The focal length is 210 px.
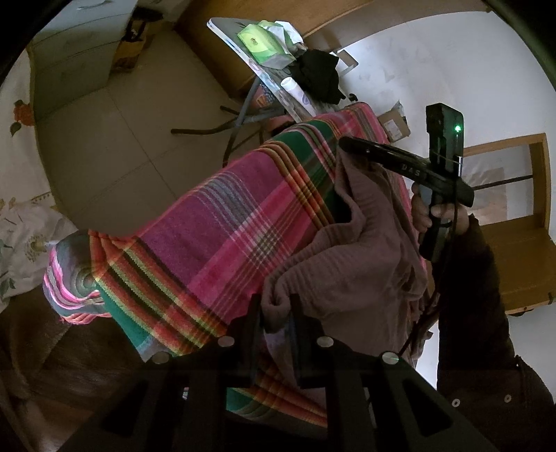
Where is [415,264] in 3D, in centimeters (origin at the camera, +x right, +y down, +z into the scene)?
(24.5, 3.5, 31.8)

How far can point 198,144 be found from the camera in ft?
2.841

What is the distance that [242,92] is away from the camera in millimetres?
1021

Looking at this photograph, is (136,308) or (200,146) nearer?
(136,308)

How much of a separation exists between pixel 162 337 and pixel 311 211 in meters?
0.150

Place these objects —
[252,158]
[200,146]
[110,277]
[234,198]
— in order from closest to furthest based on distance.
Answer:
1. [110,277]
2. [234,198]
3. [252,158]
4. [200,146]

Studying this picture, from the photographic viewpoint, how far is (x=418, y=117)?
3.281 feet

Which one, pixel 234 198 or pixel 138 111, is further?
pixel 138 111

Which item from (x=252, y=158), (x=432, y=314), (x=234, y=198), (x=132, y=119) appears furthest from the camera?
(x=132, y=119)

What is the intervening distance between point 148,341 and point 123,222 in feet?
2.380

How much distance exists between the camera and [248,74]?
0.889m

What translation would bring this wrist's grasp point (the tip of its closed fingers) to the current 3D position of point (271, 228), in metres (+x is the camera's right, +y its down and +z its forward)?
(-0.003, -0.045, 0.017)

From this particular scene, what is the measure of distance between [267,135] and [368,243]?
112.9 cm

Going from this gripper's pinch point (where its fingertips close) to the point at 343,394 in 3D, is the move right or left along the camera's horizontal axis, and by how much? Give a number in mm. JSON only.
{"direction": "right", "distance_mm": 21}

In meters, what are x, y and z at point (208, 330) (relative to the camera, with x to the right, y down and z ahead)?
(-0.036, 0.046, 0.104)

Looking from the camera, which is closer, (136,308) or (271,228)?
(136,308)

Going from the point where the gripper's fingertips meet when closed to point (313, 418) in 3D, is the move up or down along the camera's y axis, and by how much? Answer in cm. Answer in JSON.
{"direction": "down", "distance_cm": 12.7}

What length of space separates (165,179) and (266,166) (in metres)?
0.760

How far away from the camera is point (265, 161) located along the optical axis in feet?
0.504

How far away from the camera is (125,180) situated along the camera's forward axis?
0.627 metres

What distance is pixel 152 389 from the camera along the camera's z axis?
0.159 ft

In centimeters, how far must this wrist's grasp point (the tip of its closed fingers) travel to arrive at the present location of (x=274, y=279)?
1.4

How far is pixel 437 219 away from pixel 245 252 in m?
0.246

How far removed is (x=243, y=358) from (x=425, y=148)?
5.380 feet

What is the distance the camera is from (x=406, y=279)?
0.317m

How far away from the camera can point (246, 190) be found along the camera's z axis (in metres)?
0.136

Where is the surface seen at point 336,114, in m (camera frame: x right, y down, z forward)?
(0.096, -0.208, 0.289)
